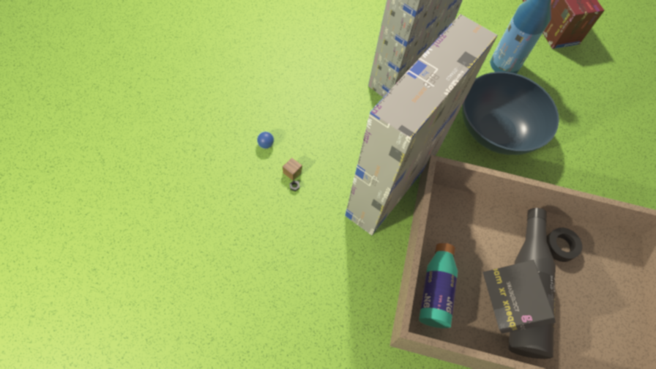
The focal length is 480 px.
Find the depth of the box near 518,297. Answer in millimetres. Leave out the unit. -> 687
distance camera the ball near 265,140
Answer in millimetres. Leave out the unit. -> 836
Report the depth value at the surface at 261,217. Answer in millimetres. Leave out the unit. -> 799
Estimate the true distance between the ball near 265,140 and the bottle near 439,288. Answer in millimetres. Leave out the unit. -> 380
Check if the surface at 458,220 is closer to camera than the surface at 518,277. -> no
